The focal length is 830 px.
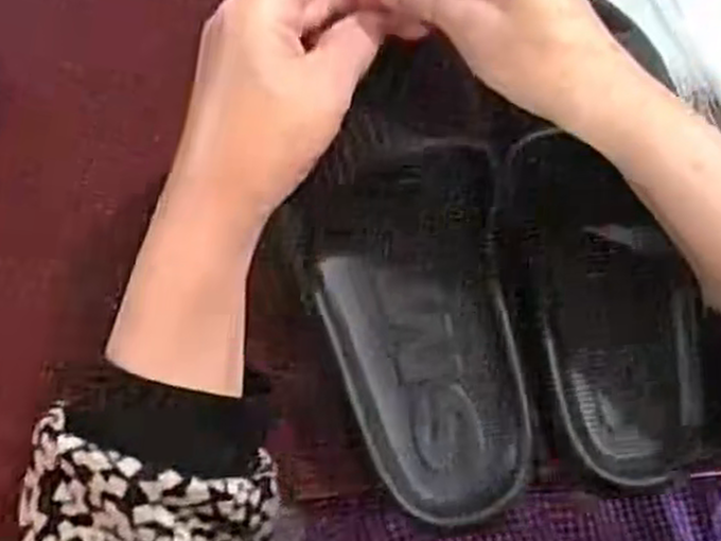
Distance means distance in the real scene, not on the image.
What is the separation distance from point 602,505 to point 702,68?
319 millimetres

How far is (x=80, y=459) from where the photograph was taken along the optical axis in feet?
1.096

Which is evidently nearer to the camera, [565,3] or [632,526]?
[565,3]

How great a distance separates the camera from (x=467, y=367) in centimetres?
40.4

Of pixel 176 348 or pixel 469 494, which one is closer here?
pixel 176 348

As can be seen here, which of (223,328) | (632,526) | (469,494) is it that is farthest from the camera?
(632,526)

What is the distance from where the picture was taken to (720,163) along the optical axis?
0.330 m

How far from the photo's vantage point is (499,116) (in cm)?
40.2

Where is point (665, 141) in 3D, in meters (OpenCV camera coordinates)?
(0.128, -0.054, 0.331)

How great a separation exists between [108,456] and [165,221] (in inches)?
3.46

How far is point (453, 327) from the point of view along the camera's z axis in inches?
16.06

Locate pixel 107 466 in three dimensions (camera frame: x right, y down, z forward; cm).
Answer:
(-8.9, 7.0, 33.2)

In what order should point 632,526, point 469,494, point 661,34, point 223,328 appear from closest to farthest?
point 223,328
point 469,494
point 661,34
point 632,526

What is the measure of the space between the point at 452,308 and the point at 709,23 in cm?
23.8

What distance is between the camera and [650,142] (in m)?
0.331

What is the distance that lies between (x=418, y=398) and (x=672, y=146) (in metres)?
0.169

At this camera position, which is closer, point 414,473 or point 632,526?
point 414,473

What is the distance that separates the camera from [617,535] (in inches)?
23.06

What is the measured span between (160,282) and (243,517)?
100mm

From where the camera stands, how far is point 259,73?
0.329 metres

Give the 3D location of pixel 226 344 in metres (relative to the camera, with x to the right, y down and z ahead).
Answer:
(-0.051, 0.028, 0.349)

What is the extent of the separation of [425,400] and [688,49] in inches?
10.21

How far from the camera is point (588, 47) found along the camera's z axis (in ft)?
1.031
